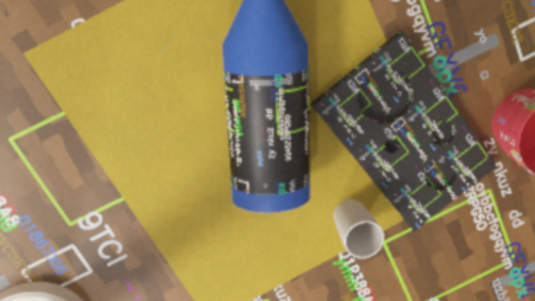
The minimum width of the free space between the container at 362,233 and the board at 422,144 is 2 centimeters.
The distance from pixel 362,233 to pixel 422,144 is 10 centimeters.
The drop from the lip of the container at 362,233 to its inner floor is 5 centimeters.
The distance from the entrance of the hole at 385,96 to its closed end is 1 centimeter.
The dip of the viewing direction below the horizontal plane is 72°.
